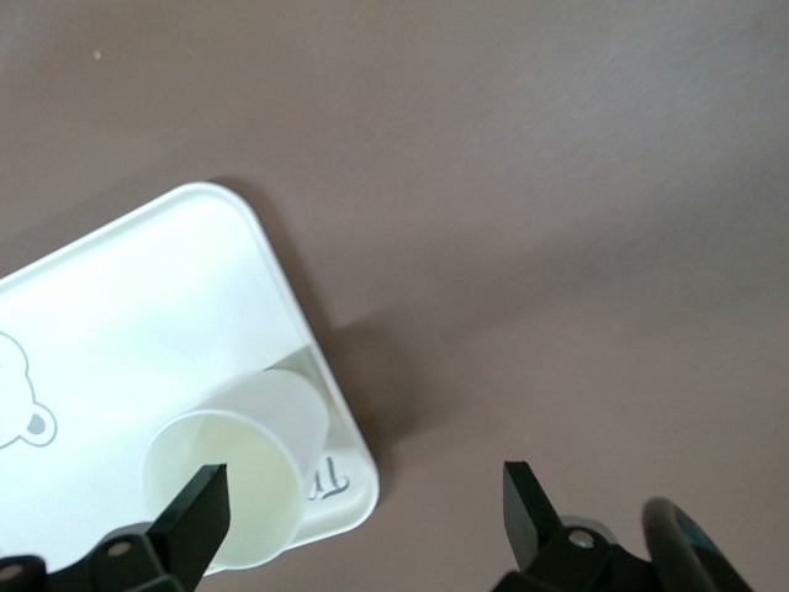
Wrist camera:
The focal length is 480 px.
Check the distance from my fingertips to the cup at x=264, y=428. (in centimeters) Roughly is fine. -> ~6 cm.
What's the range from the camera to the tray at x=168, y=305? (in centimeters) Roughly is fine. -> ~27 cm.
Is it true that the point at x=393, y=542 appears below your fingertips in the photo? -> Yes.
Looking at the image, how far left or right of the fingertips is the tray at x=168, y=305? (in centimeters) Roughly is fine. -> Left: 12 cm.
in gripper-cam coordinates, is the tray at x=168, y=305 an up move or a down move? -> Up.
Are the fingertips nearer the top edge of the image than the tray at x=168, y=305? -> No.
